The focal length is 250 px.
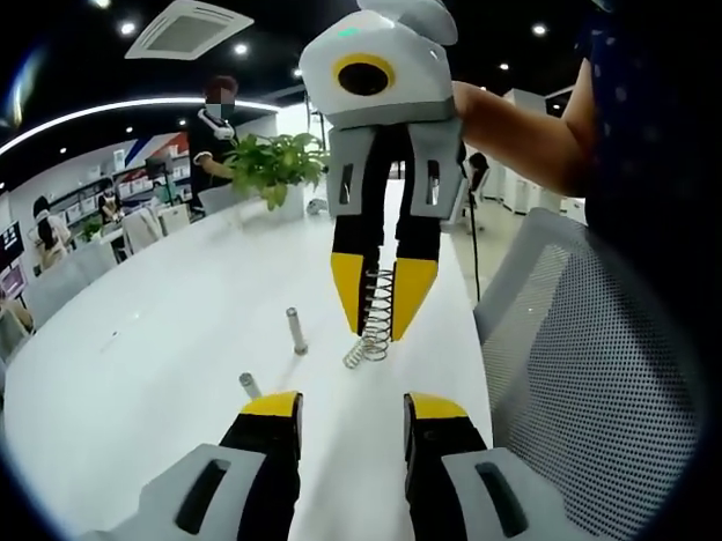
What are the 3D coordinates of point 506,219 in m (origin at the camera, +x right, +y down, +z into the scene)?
(2.466, -0.903, 3.601)

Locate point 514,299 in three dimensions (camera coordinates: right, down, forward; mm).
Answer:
(186, 34, 254)

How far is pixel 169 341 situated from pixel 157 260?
51.0 centimetres

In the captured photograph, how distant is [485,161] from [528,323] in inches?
112.90

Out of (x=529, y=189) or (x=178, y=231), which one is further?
(x=529, y=189)

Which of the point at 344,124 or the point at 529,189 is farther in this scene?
the point at 529,189

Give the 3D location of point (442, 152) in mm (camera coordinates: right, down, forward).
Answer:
(45, -66, 120)

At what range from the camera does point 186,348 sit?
10.20 inches

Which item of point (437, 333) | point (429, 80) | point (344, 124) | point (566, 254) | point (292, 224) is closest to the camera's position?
point (429, 80)

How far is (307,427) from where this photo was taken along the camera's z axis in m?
0.18

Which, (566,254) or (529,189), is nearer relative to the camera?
(566,254)

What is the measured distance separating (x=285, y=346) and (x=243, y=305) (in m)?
0.13

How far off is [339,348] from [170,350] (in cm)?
24.2

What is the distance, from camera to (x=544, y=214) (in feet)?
0.72

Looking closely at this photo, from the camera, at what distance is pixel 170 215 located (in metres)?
2.18

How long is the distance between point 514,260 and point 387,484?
0.905ft

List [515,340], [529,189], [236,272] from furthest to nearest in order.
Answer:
[529,189], [236,272], [515,340]

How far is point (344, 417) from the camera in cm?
18.6

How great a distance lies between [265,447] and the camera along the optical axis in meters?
0.06

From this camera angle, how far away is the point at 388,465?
0.14 meters

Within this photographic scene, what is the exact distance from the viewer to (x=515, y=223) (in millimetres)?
3390

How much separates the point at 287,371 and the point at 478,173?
298.8 centimetres

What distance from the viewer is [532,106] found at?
7.648ft
